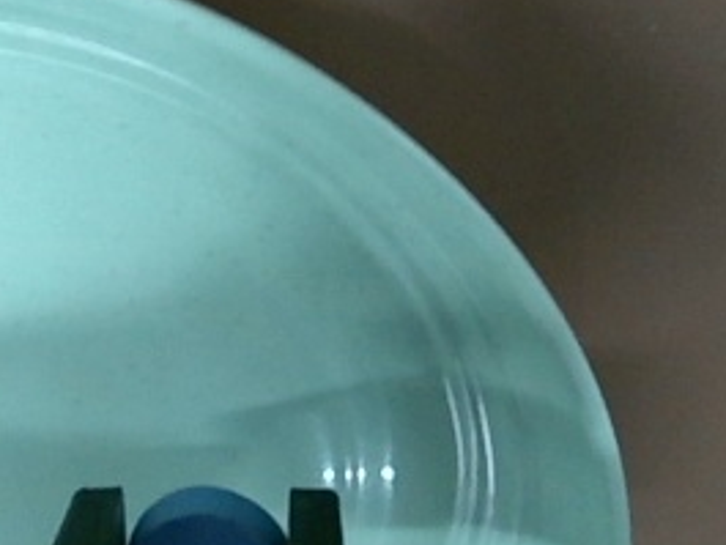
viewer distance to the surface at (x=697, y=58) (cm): 14
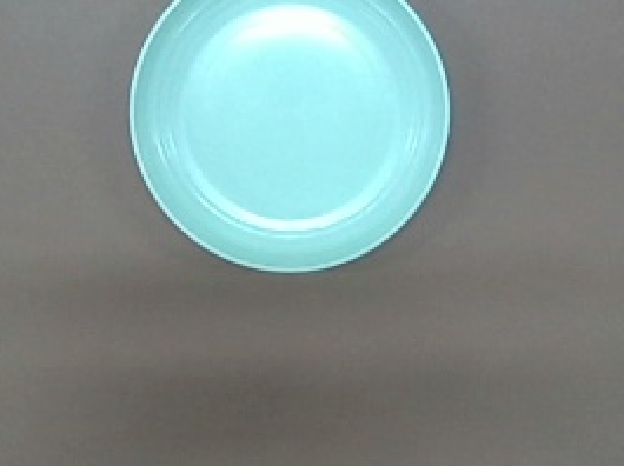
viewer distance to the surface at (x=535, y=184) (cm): 59
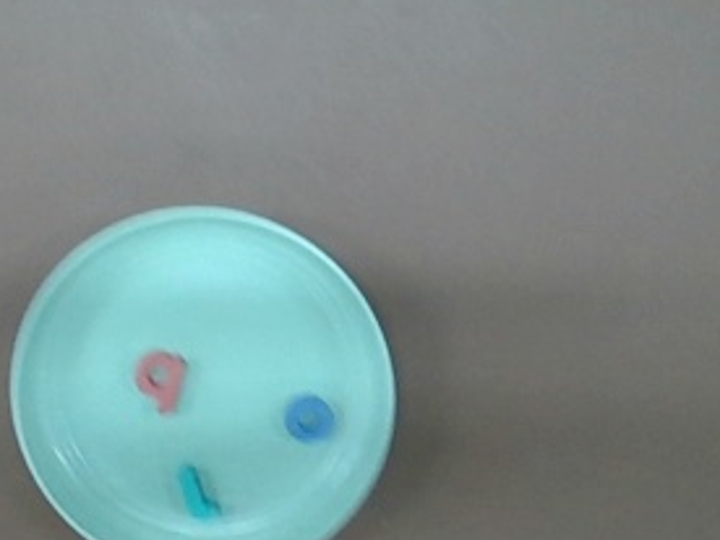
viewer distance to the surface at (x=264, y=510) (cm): 54
